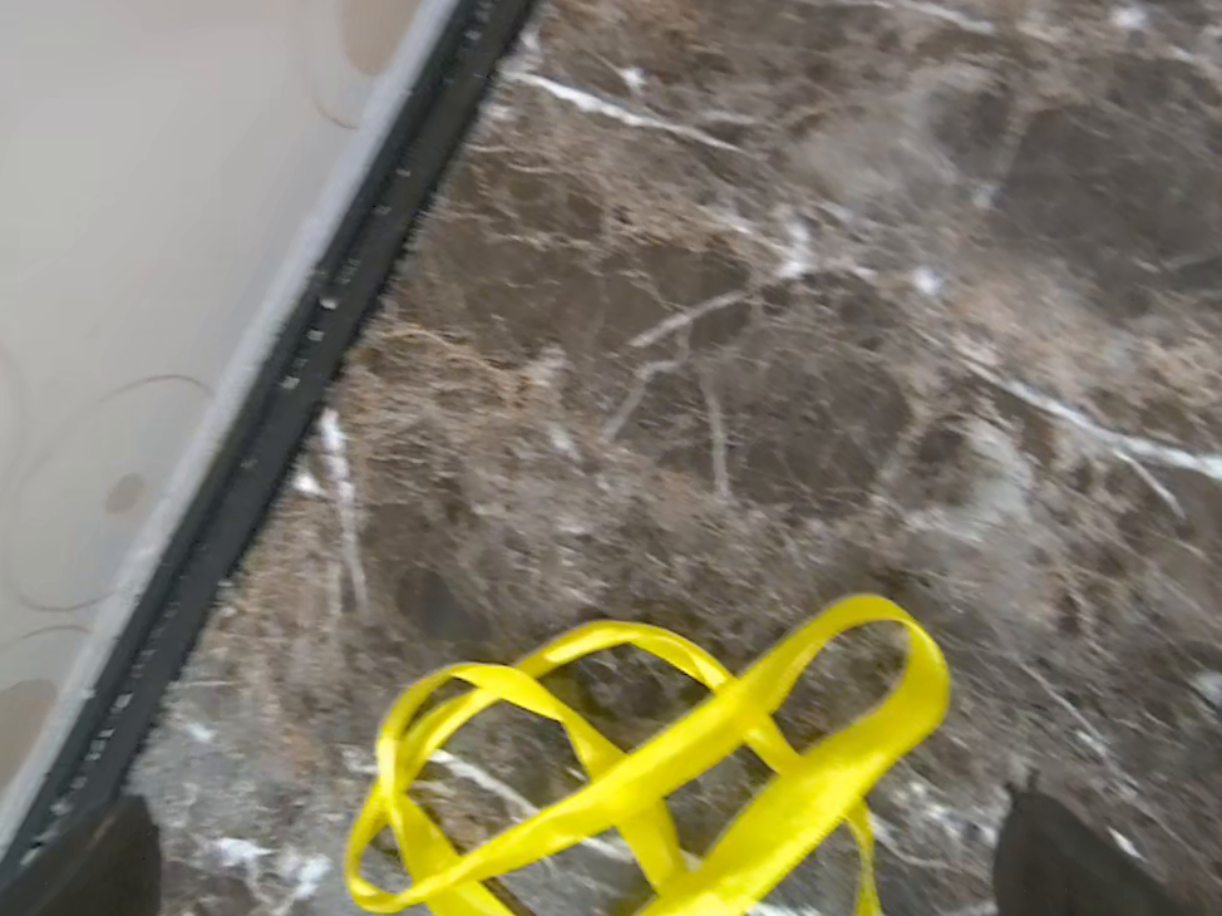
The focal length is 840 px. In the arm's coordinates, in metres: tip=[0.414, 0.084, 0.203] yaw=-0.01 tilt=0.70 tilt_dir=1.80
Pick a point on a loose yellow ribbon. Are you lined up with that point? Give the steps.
Loose yellow ribbon: pixel (630, 791)
Where the gripper would land if it went straight down: (684, 658)
Gap right in the image ≈ -0.017 m
Gap up in the image ≈ -0.036 m
Image right, in the arm's axes = (cos(yaw), sin(yaw)) = (cos(-0.01), sin(-0.01)) = (1.000, -0.010)
Image up, in the arm's axes = (-sin(yaw), cos(yaw)) = (0.010, 1.000)
Move = gap right × image right + gap up × image up = -0.017 × (1.000, -0.010) + (-0.036) × (0.010, 1.000) = (-0.017, -0.036) m
Target = tip + move = (0.414, 0.084) + (-0.017, -0.036) = (0.397, 0.048) m
Length of the move = √((-0.017)² + (-0.036)²) = 0.040 m
Lined up (within 0.02 m)? 0.040 ≥ 0.02, so no
